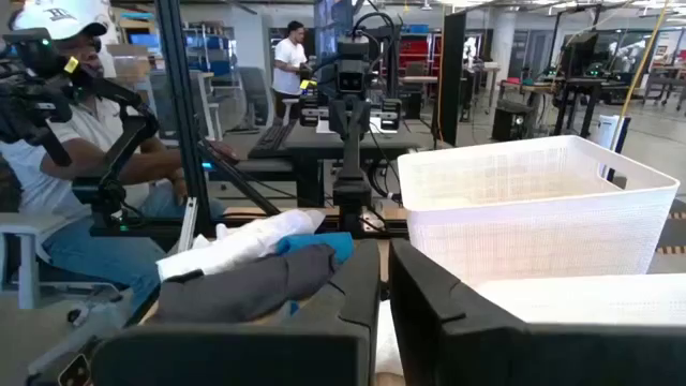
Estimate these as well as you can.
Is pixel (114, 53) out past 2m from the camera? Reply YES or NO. YES
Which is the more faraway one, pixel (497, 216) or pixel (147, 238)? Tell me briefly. Pixel (147, 238) sits farther back.
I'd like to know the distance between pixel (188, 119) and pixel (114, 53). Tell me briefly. 3.235m
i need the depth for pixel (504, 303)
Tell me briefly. 0.343m or so.
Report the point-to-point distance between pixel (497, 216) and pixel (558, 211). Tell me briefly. Straight line: 0.079m.
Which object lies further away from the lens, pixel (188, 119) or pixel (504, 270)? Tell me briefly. Pixel (188, 119) is further.
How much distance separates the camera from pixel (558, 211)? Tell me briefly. It's roughly 0.467m from the lens.
